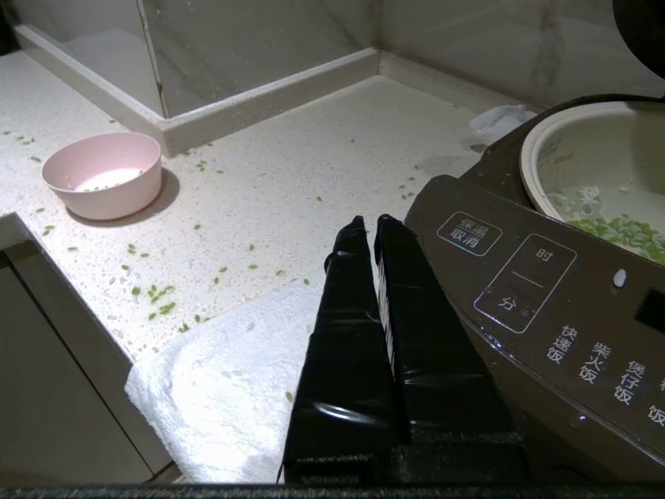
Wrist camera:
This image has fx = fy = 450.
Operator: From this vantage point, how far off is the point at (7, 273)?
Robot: approx. 0.51 m
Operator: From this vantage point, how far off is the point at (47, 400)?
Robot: approx. 0.65 m
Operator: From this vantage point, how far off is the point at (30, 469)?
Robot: approx. 0.71 m
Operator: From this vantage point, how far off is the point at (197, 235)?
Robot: approx. 0.41 m
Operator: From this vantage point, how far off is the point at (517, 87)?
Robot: approx. 0.61 m
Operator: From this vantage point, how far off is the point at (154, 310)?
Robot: approx. 0.36 m
